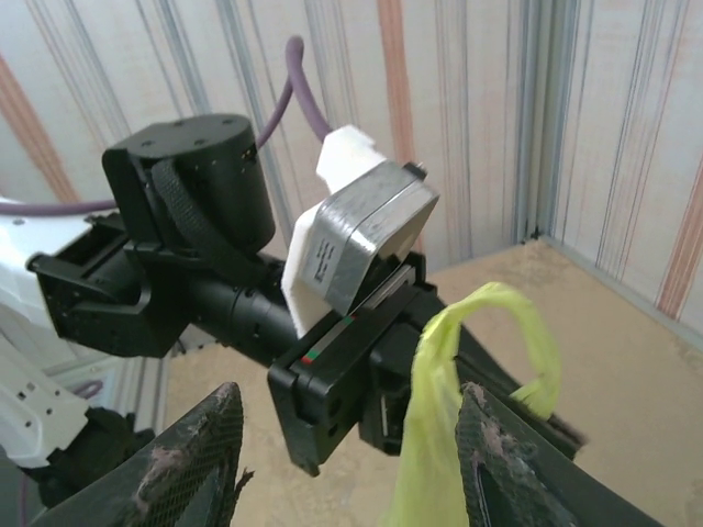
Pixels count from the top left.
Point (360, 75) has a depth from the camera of 656 mm.
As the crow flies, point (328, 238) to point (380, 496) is 435 mm.
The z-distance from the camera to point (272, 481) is 508 mm.
